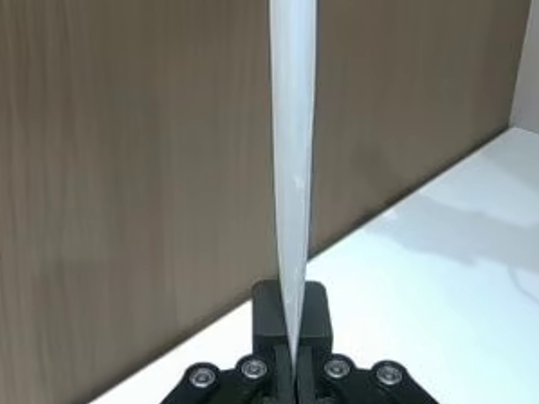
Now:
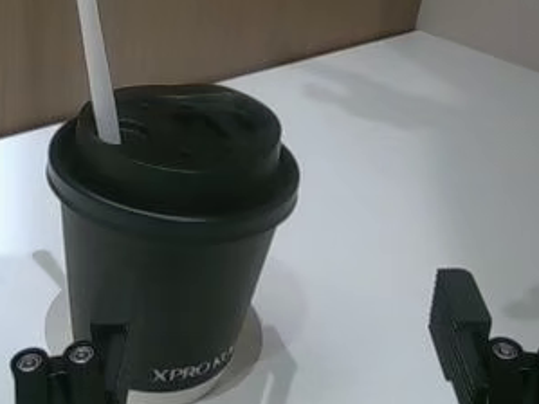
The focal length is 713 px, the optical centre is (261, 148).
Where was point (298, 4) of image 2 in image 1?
[390, 144]
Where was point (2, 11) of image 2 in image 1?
[84, 268]
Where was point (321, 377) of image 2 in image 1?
out of view
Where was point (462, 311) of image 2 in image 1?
on the gripper
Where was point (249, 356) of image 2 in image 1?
out of view
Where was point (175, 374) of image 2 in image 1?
out of view
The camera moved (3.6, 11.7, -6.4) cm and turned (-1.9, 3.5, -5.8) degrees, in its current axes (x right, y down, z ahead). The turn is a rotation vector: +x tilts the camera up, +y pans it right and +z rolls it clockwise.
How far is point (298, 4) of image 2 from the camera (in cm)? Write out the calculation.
Same point in image 1: (390, 144)
Lens distortion: small
With the camera's turn undone = (390, 144) rotated by (1.9, -3.5, 5.8) degrees = (347, 131)
Parallax in y = 131 - 4 = 127 px
Pixels from centre = 131 - 148 = -17 px
Depth = (focal length × move down - pixels from centre × move ahead) / parallax = (713 × 11.7 - (-17) × (-6.4)) / 127 = (8342.1 - 108.8) / 127 = 8233.3 / 127 = 64.8 cm
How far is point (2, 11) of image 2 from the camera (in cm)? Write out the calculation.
Same point in image 1: (84, 268)
Lens distortion: small
With the camera's turn undone = (84, 268) rotated by (1.9, -3.5, 5.8) degrees = (28, 225)
Parallax in y = 225 - 11 = 214 px
Pixels from centre = 225 - 148 = 77 px
Depth = (focal length × move down - pixels from centre × move ahead) / parallax = (713 × 11.7 - 77 × (-6.4)) / 214 = (8342.1 - (-492.8)) / 214 = 8834.9 / 214 = 41.3 cm
